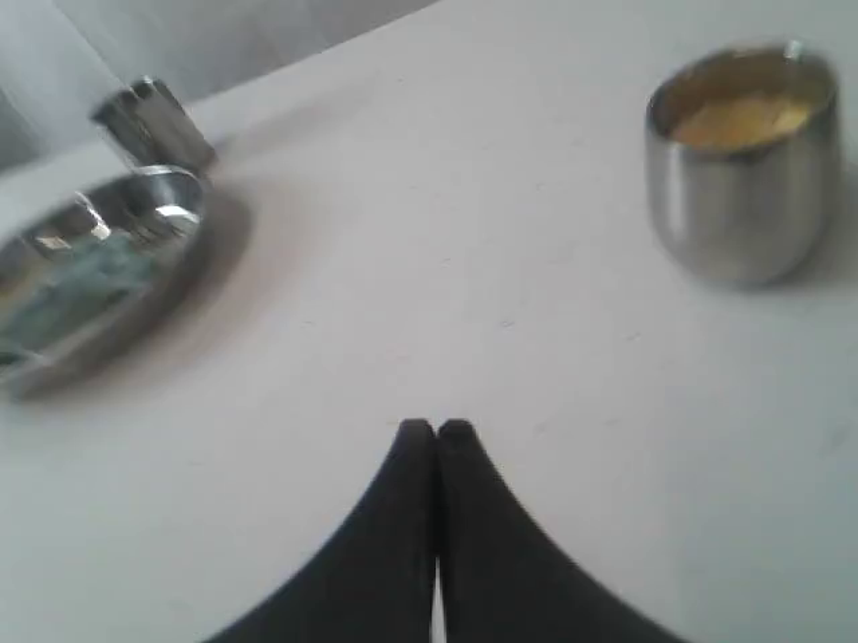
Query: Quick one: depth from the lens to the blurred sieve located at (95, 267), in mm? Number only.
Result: 485
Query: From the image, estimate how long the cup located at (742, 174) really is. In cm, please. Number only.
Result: 10.1
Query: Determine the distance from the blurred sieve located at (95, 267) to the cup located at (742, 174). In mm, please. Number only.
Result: 431
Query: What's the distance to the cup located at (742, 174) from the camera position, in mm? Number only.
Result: 241
